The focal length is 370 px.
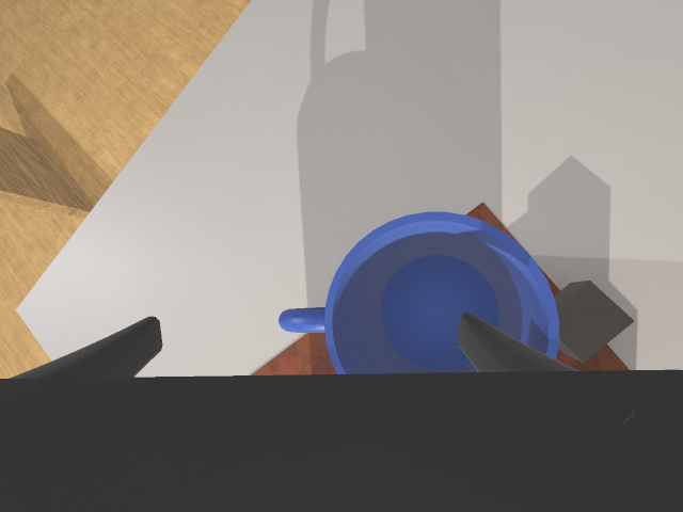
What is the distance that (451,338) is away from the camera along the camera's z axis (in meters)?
0.226

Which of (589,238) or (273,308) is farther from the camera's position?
(273,308)

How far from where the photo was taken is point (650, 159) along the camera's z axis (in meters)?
0.213

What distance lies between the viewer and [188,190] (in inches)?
11.61

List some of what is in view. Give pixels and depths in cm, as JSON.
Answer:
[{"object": "mug", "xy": [428, 297], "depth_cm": 23.2}, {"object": "block", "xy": [587, 319], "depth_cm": 18.6}]

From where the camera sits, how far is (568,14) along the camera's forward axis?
0.766 feet

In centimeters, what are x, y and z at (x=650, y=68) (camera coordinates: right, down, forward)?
(18.2, -11.0, 21.8)

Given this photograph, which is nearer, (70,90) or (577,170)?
(577,170)

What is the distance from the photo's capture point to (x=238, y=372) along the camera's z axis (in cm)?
26.6

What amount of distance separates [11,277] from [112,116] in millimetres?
805

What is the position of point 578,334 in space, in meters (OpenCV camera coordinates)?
(0.119, 0.039, 0.186)

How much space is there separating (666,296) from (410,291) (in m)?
0.139

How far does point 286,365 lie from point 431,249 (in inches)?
5.08

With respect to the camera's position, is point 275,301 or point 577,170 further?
point 275,301

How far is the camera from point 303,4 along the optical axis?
0.936ft

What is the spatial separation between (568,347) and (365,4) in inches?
10.37

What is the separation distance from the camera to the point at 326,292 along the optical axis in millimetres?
255

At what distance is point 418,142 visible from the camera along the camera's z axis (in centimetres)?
25.0
